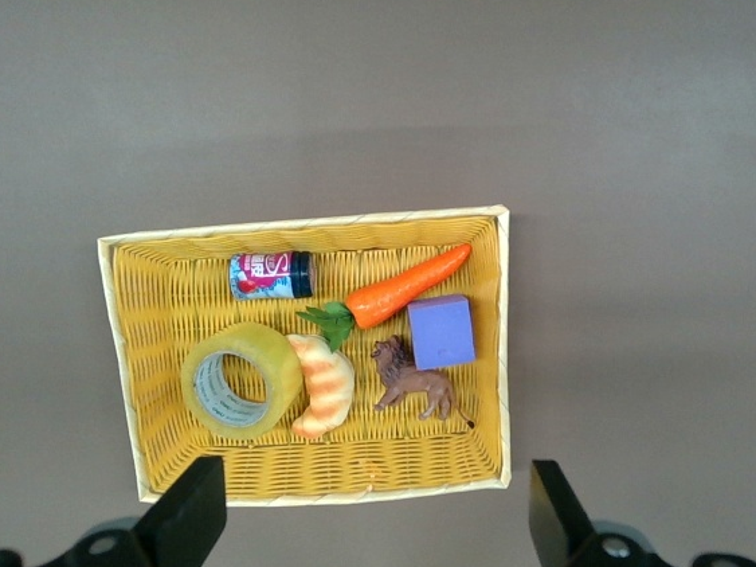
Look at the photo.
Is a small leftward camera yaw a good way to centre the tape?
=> yes
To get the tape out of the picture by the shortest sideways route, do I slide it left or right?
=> left
